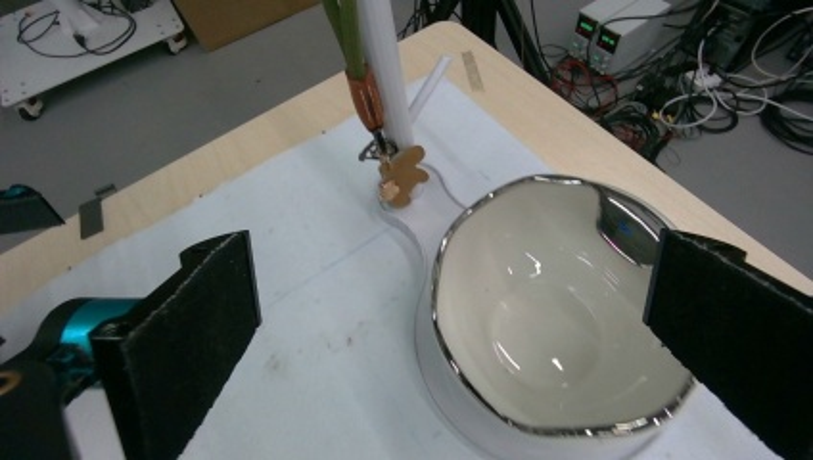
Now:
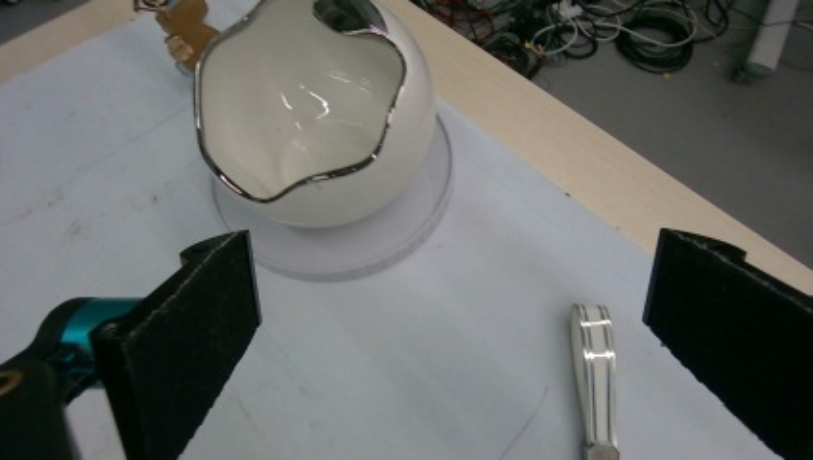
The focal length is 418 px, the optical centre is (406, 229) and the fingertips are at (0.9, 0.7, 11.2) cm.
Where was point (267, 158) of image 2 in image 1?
[476, 321]
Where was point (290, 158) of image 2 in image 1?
[499, 323]
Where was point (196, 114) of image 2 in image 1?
[433, 285]
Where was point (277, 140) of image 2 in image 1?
[485, 301]
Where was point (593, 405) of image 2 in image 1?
out of view
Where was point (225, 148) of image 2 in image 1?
[446, 316]
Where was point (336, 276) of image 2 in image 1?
out of view
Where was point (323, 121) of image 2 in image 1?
[532, 282]
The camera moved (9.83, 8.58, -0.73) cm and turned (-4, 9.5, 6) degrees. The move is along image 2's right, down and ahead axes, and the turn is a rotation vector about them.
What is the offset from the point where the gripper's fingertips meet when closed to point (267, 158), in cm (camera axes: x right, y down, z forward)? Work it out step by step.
Same point in image 1: (476, 321)
Lens distortion: small
Corrected for the turn = (476, 321) rotated by (4, -9.5, -6) degrees = (413, 286)
Parallax in x = 413 - 267 = 146 px
Pixels from centre = 413 - 406 = 7 px
Depth = (focal length × move right - pixels from centre × move ahead) / parallax = (418 × 9.83 - 7 × (-0.73)) / 146 = (4108.94 - (-5.11)) / 146 = 4114.05 / 146 = 28.2 cm
Right of the camera = (x - centre x) × depth / focal length = (267 - 406) × 28.2 / 418 = -9.4 cm
Down from the camera = (y - centre y) × depth / focal length = (158 - 229) × 28.2 / 418 = -4.8 cm
Offset = (right, down, depth) - fingertips = (-9.4, -4.8, 28.2) - (0.9, 0.7, 11.2) = (-10.3, -5.5, 17.0) cm
Would the fingertips close on that exact spot? no
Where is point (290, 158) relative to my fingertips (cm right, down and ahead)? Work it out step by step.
Same point in image 1: (499, 323)
Lens distortion: small
Corrected for the turn = (499, 323) rotated by (4, -9.5, -6) degrees = (435, 285)
Parallax in x = 435 - 290 = 145 px
Pixels from centre = 435 - 406 = 29 px
Depth = (focal length × move right - pixels from centre × move ahead) / parallax = (418 × 9.83 - 29 × (-0.73)) / 145 = (4108.94 - (-21.17)) / 145 = 4130.11 / 145 = 28.5 cm
Right of the camera = (x - centre x) × depth / focal length = (290 - 406) × 28.5 / 418 = -7.9 cm
Down from the camera = (y - centre y) × depth / focal length = (158 - 229) × 28.5 / 418 = -4.8 cm
Offset = (right, down, depth) - fingertips = (-7.9, -4.8, 28.5) - (0.9, 0.7, 11.2) = (-8.8, -5.5, 17.3) cm
Would the fingertips close on that exact spot? no
